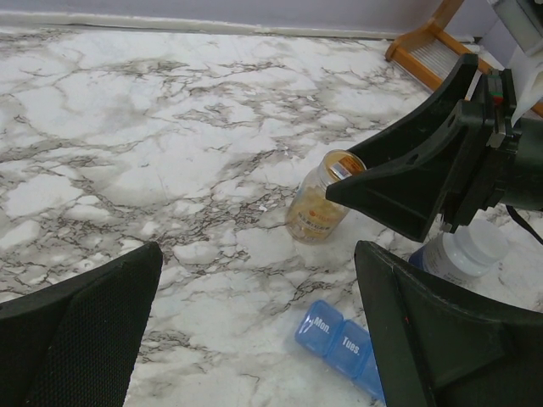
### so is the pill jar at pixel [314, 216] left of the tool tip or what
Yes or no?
no

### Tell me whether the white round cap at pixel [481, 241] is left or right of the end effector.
right

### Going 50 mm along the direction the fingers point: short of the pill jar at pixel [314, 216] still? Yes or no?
yes

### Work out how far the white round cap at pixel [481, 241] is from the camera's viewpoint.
278 mm

